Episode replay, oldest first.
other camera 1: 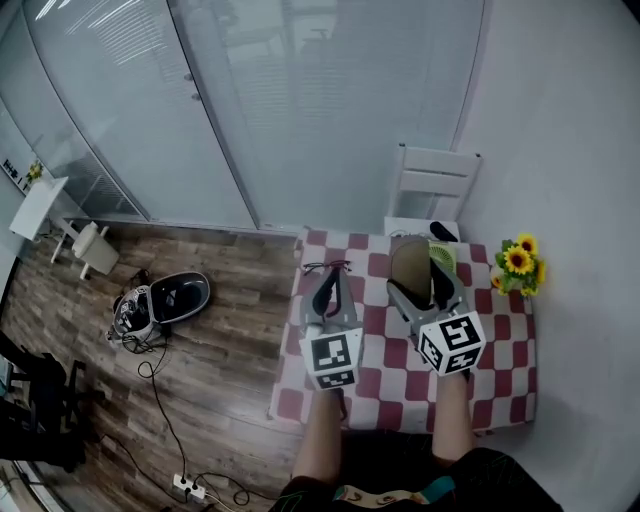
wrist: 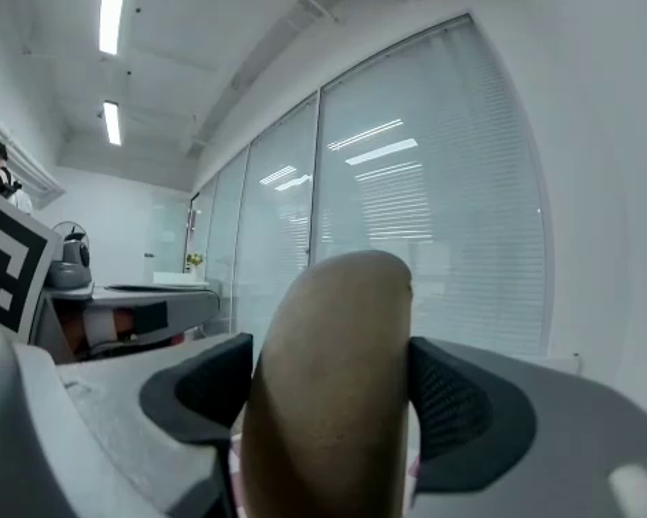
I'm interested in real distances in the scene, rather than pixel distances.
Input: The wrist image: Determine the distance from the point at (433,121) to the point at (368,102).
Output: 435 mm
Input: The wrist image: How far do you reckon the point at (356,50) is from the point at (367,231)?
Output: 1267 mm
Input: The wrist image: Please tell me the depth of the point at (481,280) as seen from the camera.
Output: 598 mm
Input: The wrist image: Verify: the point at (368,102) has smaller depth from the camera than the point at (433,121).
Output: no
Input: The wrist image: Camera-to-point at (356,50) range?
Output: 983 mm
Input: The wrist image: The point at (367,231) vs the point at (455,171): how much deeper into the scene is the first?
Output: 280 mm
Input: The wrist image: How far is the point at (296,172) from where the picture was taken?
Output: 1357 mm
